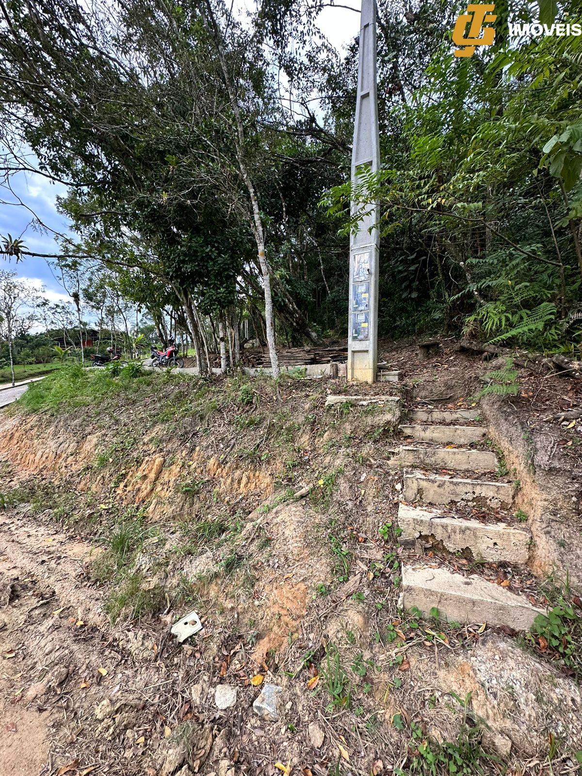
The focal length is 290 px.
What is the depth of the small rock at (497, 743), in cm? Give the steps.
Opposite edges: (482, 733), (511, 750)
Actual span ≈ 15.0 cm
Span in the image = √((511 − 482)² + (750 − 733)²) = 34 px
Distance = focal length × actual span ÷ span in the image = 290 × 15.0 ÷ 34 = 127.9 cm
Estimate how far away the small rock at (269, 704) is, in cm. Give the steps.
Opposite edges: (271, 683), (266, 719)
Actual span ≈ 22.5 cm
Span in the image = √((271 − 266)² + (719 − 683)²) = 36 px
Distance = focal length × actual span ÷ span in the image = 290 × 22.5 ÷ 36 = 181.2 cm
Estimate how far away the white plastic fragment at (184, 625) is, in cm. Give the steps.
Opposite edges: (171, 633), (197, 615)
Actual span ≈ 25.2 cm
Span in the image = √((197 − 171)² + (633 − 615)²) = 32 px
Distance = focal length × actual span ÷ span in the image = 290 × 25.2 ÷ 32 = 228.4 cm
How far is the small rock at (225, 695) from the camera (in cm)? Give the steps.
Opposite edges: (225, 684), (225, 709)
Actual span ≈ 16.5 cm
Span in the image = 709 − 684 = 25 px
Distance = focal length × actual span ÷ span in the image = 290 × 16.5 ÷ 25 = 191.4 cm
